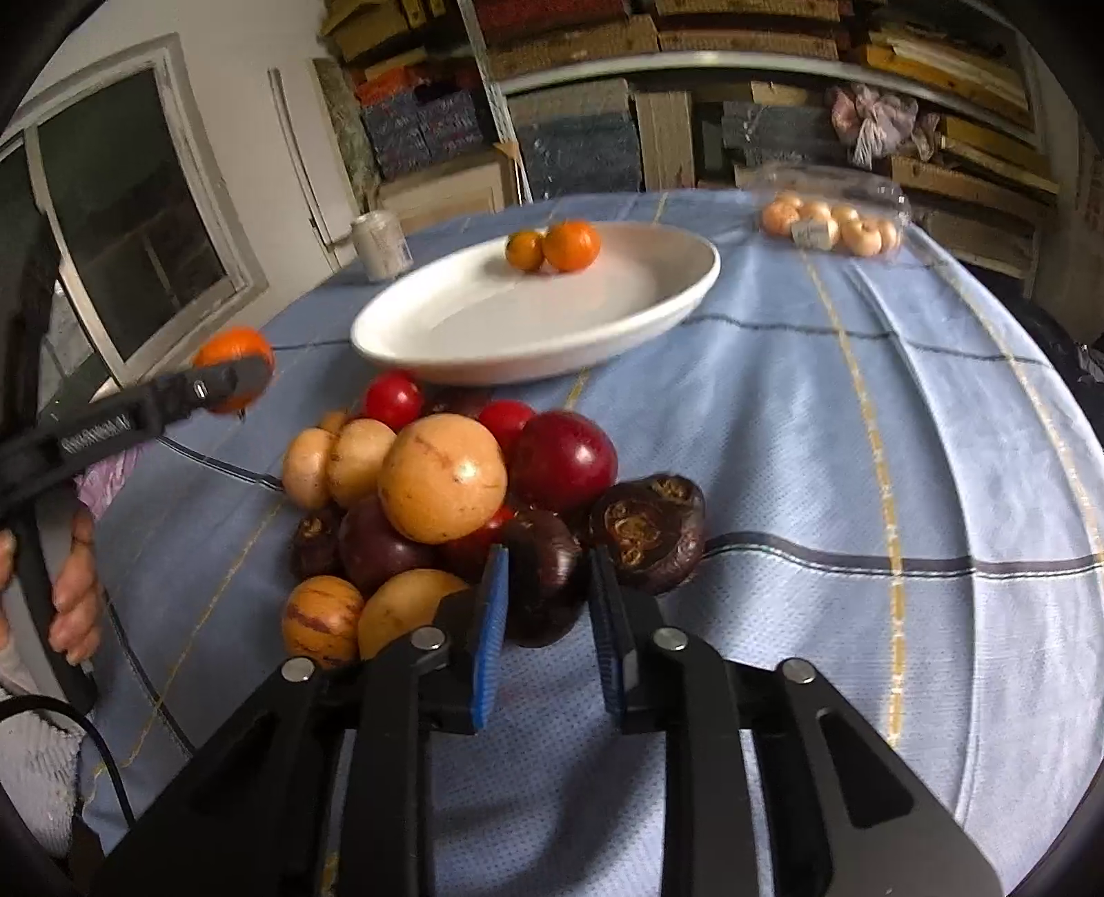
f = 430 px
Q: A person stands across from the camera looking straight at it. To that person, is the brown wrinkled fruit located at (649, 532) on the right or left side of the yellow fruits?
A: Left.
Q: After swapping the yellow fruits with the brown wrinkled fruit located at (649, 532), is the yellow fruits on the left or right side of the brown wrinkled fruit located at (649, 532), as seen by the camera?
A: Right.
